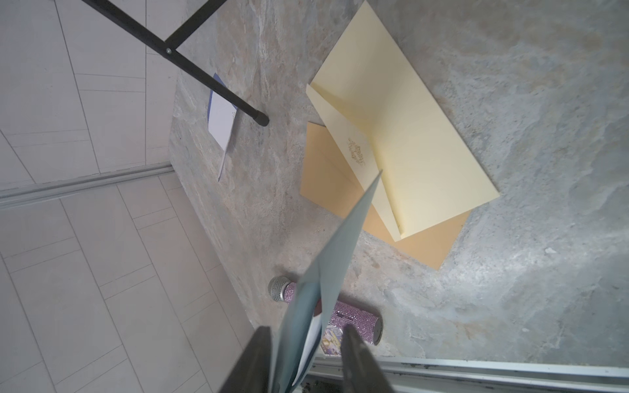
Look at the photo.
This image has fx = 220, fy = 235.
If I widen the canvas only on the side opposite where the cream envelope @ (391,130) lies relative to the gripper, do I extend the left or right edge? left
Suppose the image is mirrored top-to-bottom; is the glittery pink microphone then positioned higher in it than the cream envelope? yes
